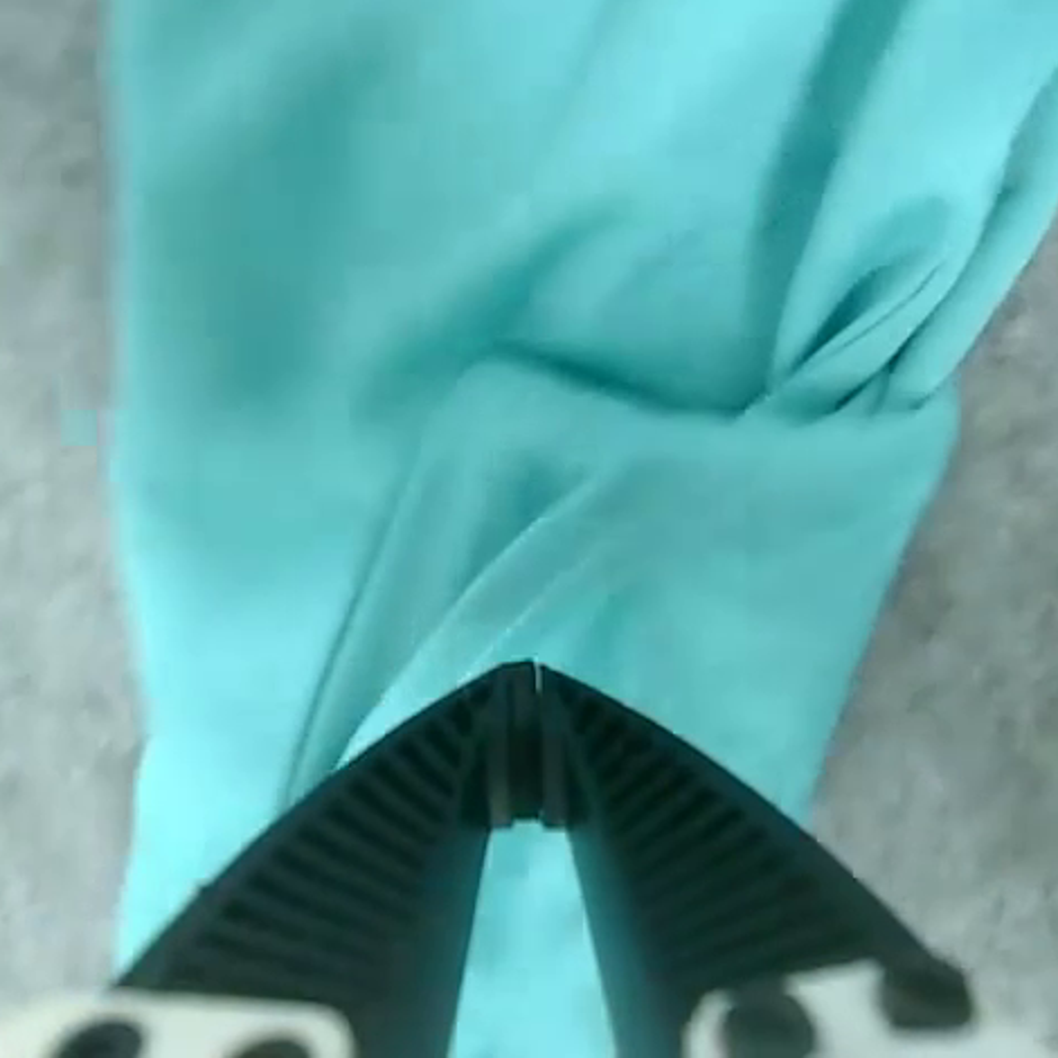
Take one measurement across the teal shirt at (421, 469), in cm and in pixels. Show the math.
True size: about 13.4 cm
Endpoints: (115, 469), (942, 469)
Size in pixels = 942 - 115 = 827 px
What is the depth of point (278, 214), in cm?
15.4
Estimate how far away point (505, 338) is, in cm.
14.8
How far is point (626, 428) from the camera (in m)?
0.145
